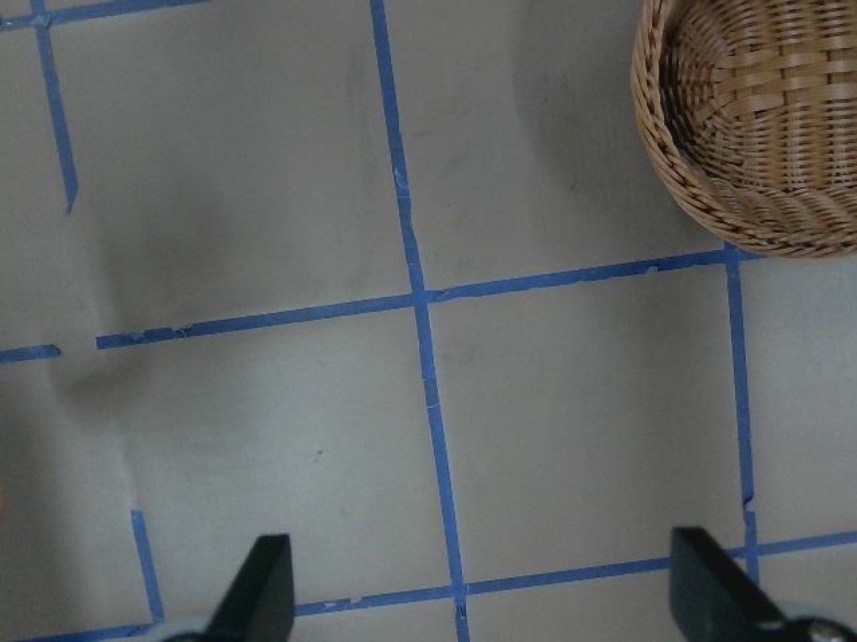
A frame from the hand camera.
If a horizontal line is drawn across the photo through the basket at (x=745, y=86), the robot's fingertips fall below it.
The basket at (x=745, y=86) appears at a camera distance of 0.433 m.
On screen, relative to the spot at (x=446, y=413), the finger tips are lower.
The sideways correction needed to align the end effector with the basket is 0.206 m to the right.
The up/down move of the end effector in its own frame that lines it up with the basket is 0.190 m up.
